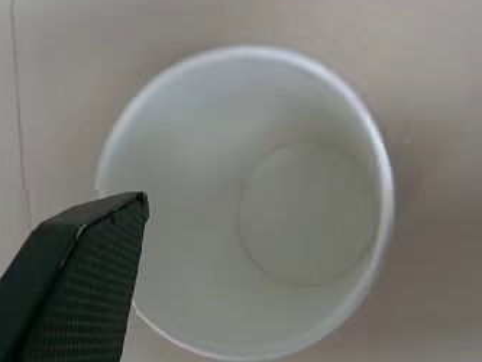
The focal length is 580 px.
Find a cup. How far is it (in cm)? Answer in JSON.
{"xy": [254, 151], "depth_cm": 20.2}
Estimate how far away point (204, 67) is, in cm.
14.9
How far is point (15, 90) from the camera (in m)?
0.260
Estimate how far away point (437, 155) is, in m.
0.201
